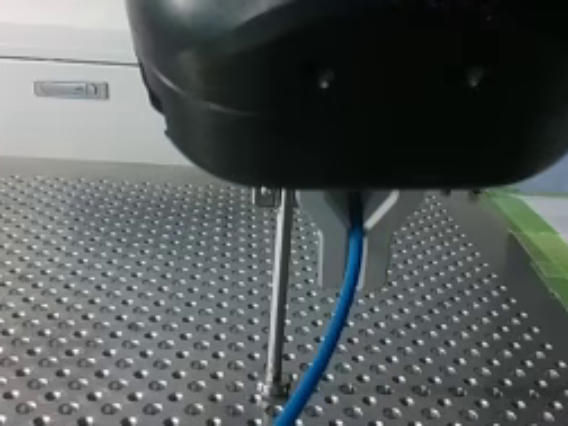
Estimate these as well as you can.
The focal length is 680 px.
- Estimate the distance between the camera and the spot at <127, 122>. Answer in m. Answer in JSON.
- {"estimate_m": 1.134}
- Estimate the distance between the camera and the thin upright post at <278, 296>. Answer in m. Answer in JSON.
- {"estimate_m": 0.335}
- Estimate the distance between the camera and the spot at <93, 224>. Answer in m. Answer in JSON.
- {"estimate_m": 0.554}
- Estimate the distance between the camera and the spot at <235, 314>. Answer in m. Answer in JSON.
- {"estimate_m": 0.434}
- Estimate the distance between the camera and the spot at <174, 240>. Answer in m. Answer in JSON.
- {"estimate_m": 0.535}
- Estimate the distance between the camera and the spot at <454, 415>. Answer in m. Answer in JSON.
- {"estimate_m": 0.343}
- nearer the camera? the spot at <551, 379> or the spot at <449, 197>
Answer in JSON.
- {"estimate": "spot at <551, 379>"}
